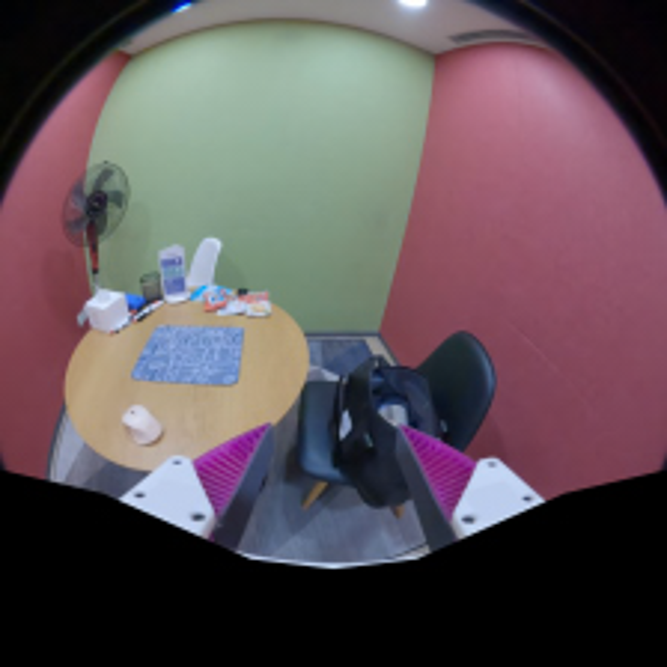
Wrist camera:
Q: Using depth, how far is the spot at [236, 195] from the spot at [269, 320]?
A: The segment joining the spot at [236, 195] and the spot at [269, 320] has a length of 101.7 centimetres.
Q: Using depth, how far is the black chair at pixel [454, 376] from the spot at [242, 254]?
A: The segment joining the black chair at pixel [454, 376] and the spot at [242, 254] has a length of 142.3 centimetres.
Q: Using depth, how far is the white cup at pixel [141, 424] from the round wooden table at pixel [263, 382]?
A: The segment joining the white cup at pixel [141, 424] and the round wooden table at pixel [263, 382] has a length of 31.1 centimetres.
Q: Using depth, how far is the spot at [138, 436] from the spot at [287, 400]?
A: The segment joining the spot at [138, 436] and the spot at [287, 400] has a length of 34.7 centimetres.
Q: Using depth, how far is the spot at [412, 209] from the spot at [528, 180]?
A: The segment joining the spot at [412, 209] and the spot at [528, 180] has a length of 98.2 centimetres.
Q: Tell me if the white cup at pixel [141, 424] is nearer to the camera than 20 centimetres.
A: nope
